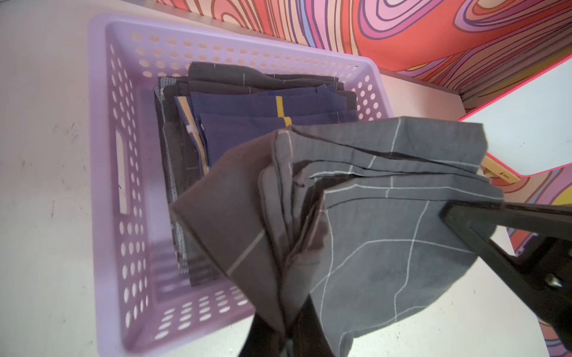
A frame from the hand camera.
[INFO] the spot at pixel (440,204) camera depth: 16.5 cm.
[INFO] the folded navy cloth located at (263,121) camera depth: 23.3 cm.
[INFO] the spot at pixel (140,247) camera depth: 18.0 cm.
